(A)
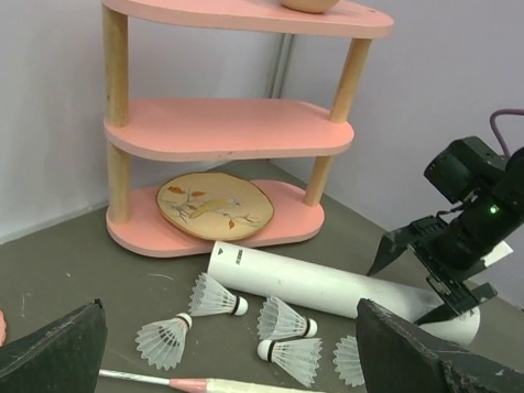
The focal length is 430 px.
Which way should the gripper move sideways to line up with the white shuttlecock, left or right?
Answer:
Left
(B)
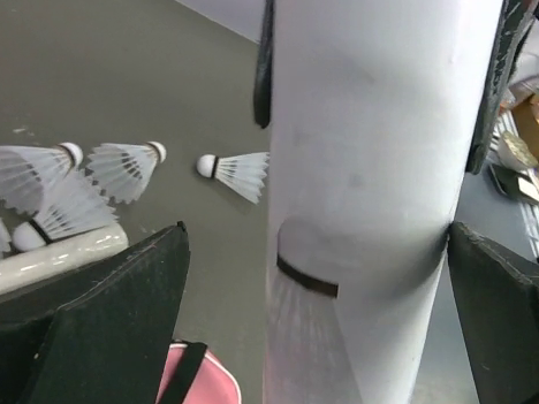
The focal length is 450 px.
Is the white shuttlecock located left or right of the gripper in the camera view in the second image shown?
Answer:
Left
